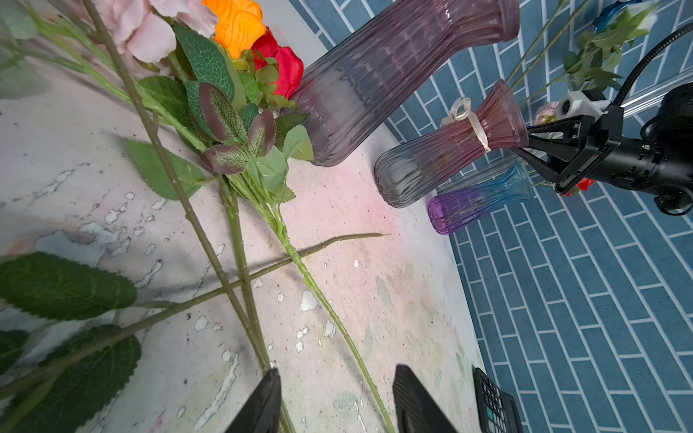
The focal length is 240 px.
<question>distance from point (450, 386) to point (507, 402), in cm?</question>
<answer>Somewhere around 28.2 centimeters.</answer>
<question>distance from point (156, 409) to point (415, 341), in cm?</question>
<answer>Somewhere around 33.4 centimeters.</answer>
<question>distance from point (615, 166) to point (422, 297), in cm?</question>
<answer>Somewhere around 30.5 centimeters.</answer>
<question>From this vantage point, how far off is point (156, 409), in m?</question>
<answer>0.124 meters or so.</answer>
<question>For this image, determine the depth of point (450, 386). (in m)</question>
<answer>Its depth is about 0.418 meters.</answer>
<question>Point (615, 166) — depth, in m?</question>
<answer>Maybe 0.306 meters.</answer>
